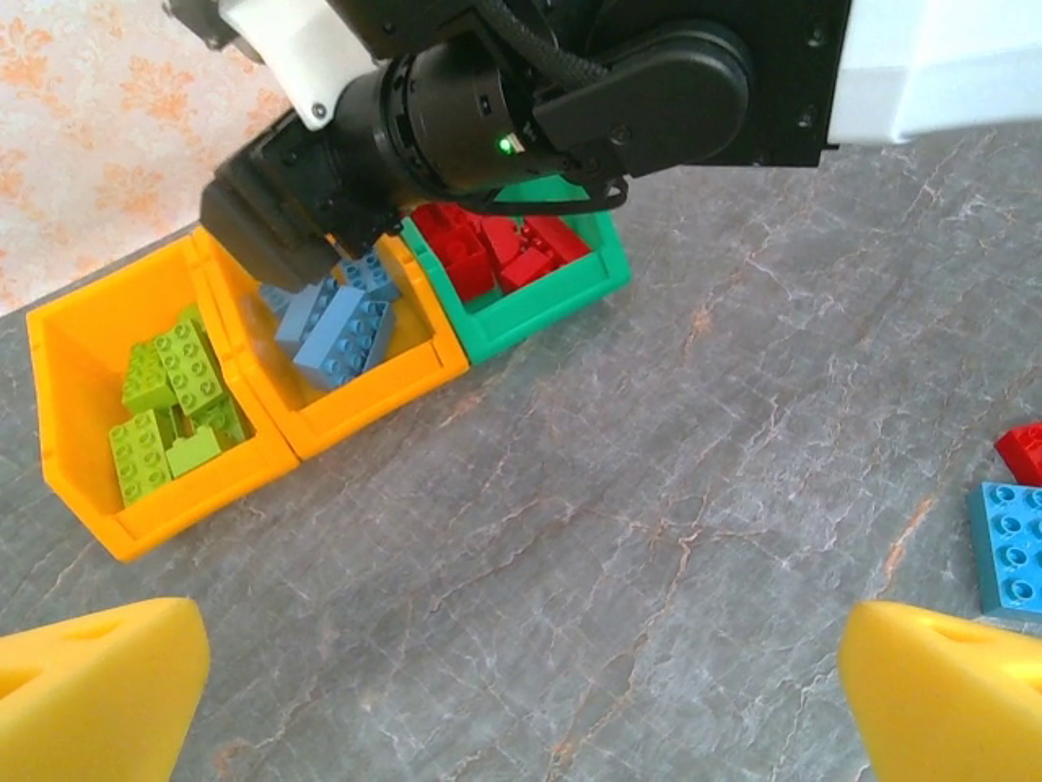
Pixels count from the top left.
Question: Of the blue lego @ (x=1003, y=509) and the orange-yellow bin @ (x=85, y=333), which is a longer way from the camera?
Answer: The orange-yellow bin

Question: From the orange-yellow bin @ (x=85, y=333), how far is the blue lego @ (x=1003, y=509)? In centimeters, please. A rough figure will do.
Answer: 57 centimeters

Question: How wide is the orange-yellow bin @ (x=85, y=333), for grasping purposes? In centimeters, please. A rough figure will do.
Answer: 12 centimeters

